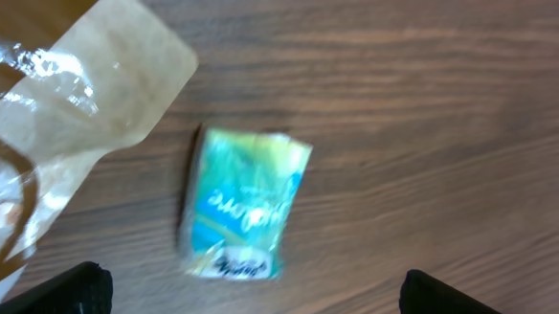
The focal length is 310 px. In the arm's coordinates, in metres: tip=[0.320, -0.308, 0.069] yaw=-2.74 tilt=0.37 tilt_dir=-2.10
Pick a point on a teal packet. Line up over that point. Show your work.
Teal packet: at (249, 164)
Spot straight below the gripper: (221, 227)
Offset right in the picture ≈ 0.012 m
Offset up in the picture ≈ 0.028 m
Picture right, in the arm's axes = (cos(yaw), sin(yaw)) = (cos(-2.74), sin(-2.74)) = (-0.920, -0.391)
Picture up, in the arm's axes = (-sin(yaw), cos(yaw)) = (0.391, -0.920)
Move = offset right * picture right + offset up * picture up = 0.012 * (-0.920, -0.391) + 0.028 * (0.391, -0.920) = (0.000, -0.030) m
New position = tip + move = (0.320, -0.308) + (0.000, -0.030) = (0.320, -0.338) m
Length of the move = sqrt(0.000^2 + (-0.030)^2) = 0.030 m
Already lined up (within 0.02 m)? 0.030 >= 0.02, so no
